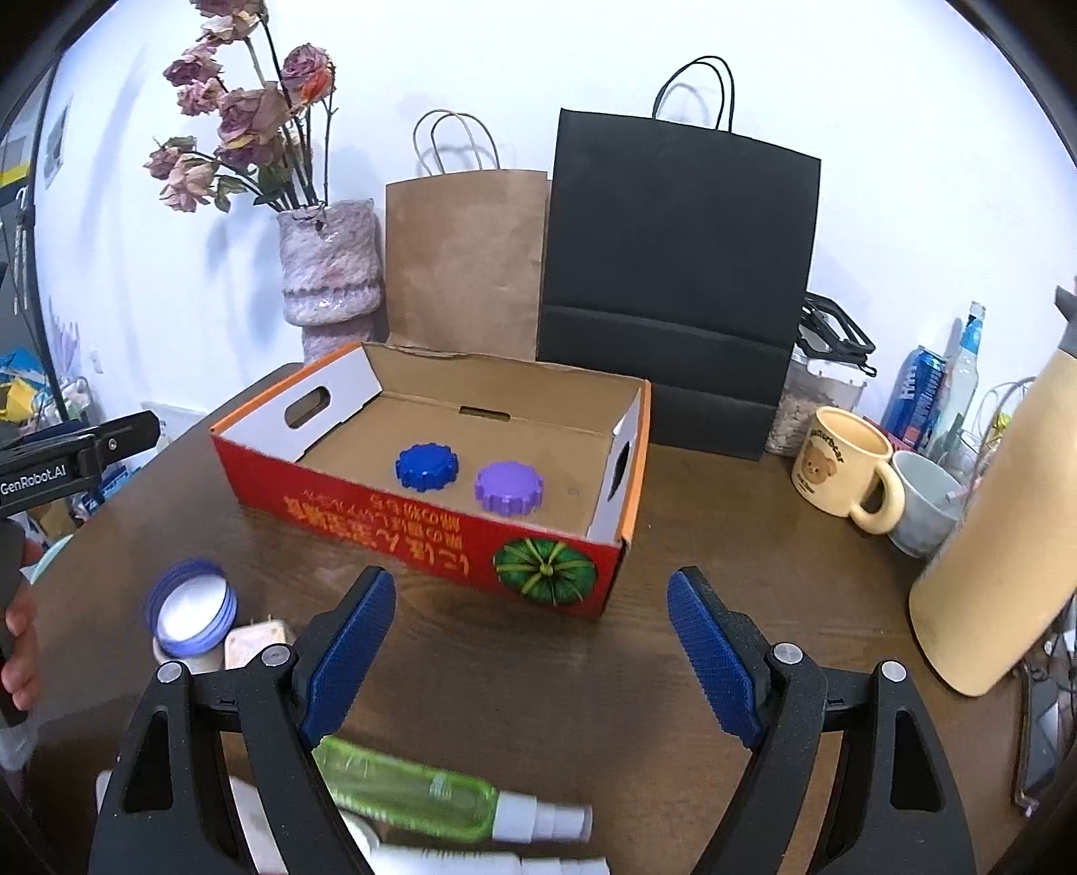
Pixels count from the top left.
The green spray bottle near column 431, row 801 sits 4.7 inches from the camera.
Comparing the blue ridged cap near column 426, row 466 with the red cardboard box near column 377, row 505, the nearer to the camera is the red cardboard box.
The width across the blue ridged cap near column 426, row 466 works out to 2.1 inches.
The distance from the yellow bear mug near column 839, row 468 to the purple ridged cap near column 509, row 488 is 11.7 inches.
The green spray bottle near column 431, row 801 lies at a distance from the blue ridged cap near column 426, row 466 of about 9.9 inches.
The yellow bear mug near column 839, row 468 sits 11.9 inches from the camera.
